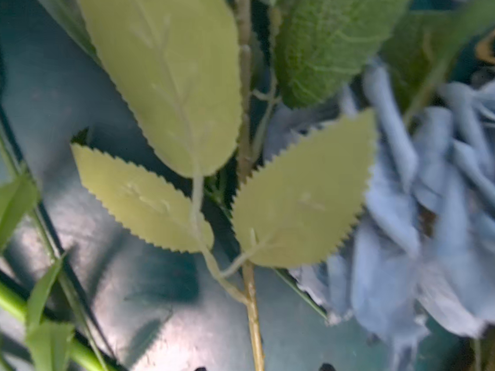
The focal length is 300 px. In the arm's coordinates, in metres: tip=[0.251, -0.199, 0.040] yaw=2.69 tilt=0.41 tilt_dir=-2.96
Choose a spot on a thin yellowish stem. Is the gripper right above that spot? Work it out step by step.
Thin yellowish stem: at (253, 320)
Where the gripper would land: (243, 321)
Error right in the image ~ 0.004 m
Error up in the image ~ 0.001 m
Image right, in the arm's axes = (cos(yaw), sin(yaw)) = (cos(2.69), sin(2.69)) = (-0.900, 0.436)
Image up, in the arm's axes = (-sin(yaw), cos(yaw)) = (-0.436, -0.900)
Move = error right * image right + error up * image up = 0.004 * (-0.900, 0.436) + 0.001 * (-0.436, -0.900) = (-0.004, 0.001) m
Goal = tip + move = (0.251, -0.199) + (-0.004, 0.001) = (0.247, -0.198) m
Length of the move = sqrt((-0.004)**2 + 0.001**2) = 0.004 m
Lined up (within 0.02 m)? 0.004 < 0.02, so yes
